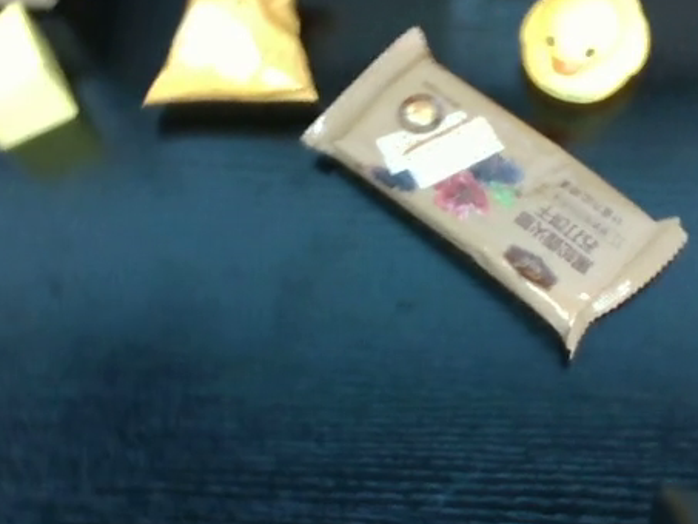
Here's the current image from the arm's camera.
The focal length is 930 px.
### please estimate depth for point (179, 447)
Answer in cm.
34.0 cm

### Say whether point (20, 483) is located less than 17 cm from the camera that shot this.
No

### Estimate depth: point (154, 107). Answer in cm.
40.0 cm

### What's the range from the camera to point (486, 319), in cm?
34.9 cm

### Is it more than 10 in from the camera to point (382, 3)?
Yes

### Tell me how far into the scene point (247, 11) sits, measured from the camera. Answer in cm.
37.9 cm

